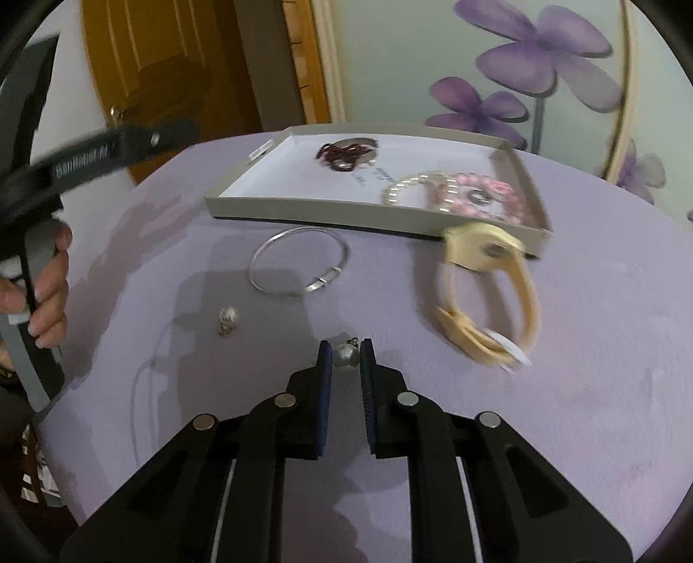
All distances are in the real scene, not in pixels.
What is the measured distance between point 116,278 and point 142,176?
3.873ft

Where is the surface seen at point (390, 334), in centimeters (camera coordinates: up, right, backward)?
(-2.9, 2.4, -14.4)

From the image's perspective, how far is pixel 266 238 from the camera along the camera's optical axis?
21.0 cm

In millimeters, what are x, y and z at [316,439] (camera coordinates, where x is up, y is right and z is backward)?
(-43, -8, -63)

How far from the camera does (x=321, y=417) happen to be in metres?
0.071

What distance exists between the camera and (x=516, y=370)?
117 millimetres

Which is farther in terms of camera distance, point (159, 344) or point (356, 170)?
point (356, 170)

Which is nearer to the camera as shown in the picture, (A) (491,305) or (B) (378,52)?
(A) (491,305)

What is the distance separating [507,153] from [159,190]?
1.673ft

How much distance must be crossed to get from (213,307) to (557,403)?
0.224m

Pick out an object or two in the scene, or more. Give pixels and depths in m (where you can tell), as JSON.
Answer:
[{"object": "pearl earring", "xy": [345, 356], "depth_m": 0.121}, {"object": "white pearl bracelet", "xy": [407, 191]}, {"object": "pink bead bracelet", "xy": [503, 195]}, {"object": "cream watch strap", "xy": [485, 295], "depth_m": 0.151}, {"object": "dark red bead strand", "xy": [344, 155]}, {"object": "silver bangle", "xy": [299, 262]}]

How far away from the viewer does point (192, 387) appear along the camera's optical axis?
132 mm

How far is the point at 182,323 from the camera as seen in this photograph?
16.4 cm

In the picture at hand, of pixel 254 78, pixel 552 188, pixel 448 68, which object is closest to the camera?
pixel 552 188

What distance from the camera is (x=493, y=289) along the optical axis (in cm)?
15.3

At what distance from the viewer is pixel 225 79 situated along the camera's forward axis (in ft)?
3.823

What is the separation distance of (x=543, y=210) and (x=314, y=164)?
243 millimetres

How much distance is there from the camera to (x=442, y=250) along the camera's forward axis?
0.180 m
